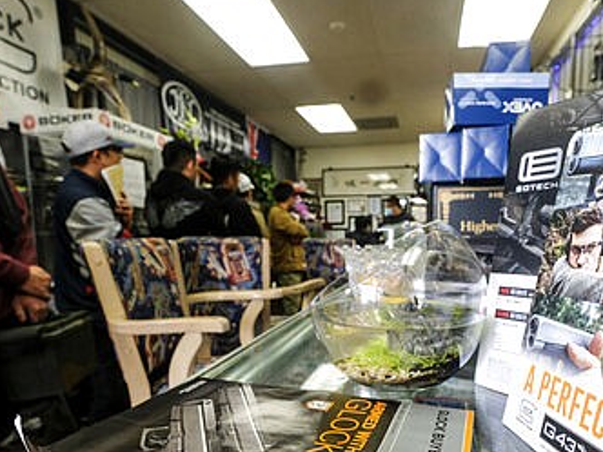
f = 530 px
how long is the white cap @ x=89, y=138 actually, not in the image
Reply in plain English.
Estimated 0.25 m.
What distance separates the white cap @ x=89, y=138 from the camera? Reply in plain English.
It's roughly 1.94 m from the lens.
